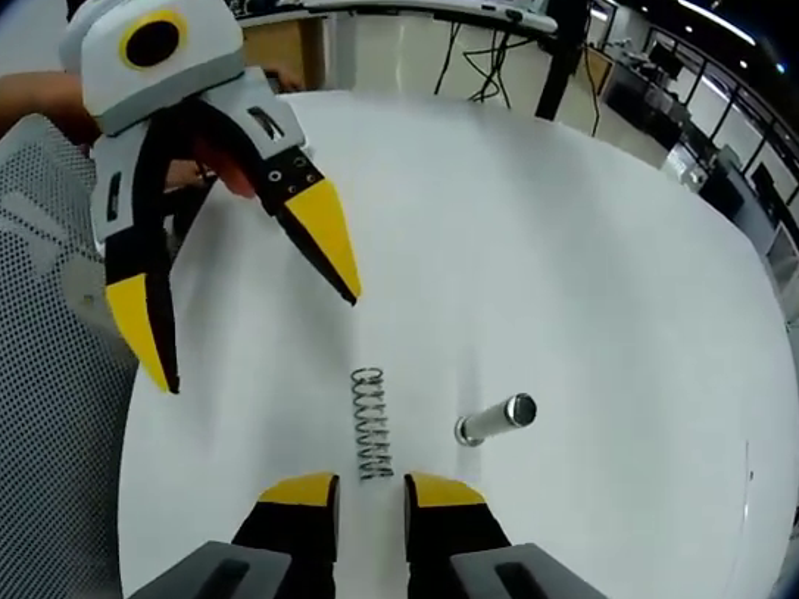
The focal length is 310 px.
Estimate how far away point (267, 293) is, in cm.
17.9
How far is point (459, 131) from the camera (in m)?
0.260
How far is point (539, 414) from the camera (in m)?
0.145
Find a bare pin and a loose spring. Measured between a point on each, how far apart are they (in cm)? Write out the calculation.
Bare pin: at (496, 421), depth ≈ 9.8 cm
Loose spring: at (371, 421), depth ≈ 14.6 cm
Offset across the image ≈ 4.3 cm
Depth offset = 14.6 − 9.8 = 4.8 cm
Total distance = √(offset across the image² + depth offset²) = √(4.3² + 4.8²) = 6.4 cm
